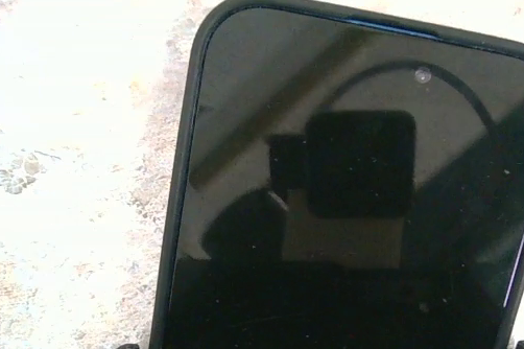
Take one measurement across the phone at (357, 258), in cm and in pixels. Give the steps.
Real span ≈ 7.8 cm
Opposite edges: (165, 226), (523, 287)
Span in pixels = sqrt((523 - 165)^2 + (287 - 226)^2) = 363 px
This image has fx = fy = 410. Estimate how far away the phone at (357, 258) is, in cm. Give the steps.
Depth = focal length * real span / span in pixels = 410 * 7.8 / 363 = 8.8 cm
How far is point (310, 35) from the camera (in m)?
0.079
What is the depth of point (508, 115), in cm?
8.2
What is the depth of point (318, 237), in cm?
8.7
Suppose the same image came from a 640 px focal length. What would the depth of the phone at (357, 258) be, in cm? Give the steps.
Depth = focal length * real span / span in pixels = 640 * 7.8 / 363 = 13.8 cm
